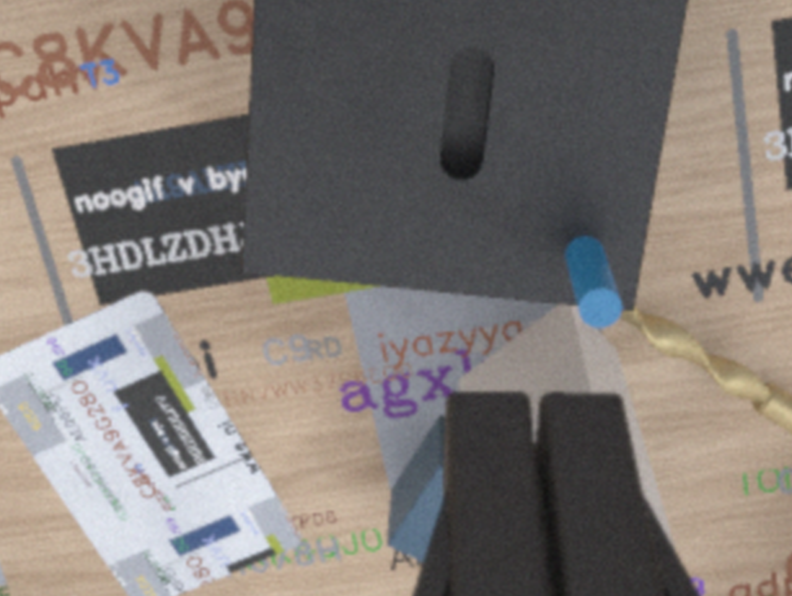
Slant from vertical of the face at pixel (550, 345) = 0 deg
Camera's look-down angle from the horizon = 65 deg
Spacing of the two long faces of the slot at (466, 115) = 0.008 m
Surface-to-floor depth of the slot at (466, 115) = 0.008 m
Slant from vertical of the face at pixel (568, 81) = 90 deg
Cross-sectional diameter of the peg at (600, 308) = 0.007 m
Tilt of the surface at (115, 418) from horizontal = 0 deg
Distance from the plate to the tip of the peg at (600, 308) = 0.024 m
